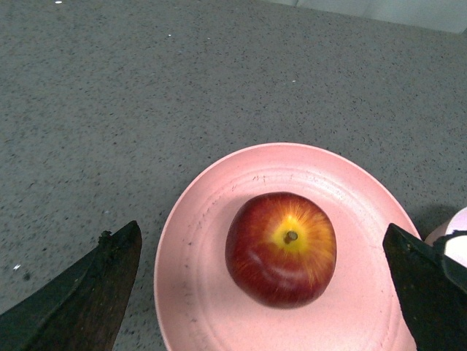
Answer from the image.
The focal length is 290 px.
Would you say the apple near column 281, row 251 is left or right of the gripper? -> right
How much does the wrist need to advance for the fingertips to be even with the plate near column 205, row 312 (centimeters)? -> It's 6.4 cm.
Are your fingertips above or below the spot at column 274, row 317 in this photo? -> The fingertips appear above the spot at column 274, row 317 in the photo.
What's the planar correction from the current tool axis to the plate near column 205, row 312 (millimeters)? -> It's 31 mm to the left and 134 mm down in the gripper's frame.
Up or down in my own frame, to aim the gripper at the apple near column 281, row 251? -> It's down in the gripper's frame.
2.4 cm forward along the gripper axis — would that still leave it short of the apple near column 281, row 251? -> yes
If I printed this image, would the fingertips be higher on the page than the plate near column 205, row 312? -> Yes.
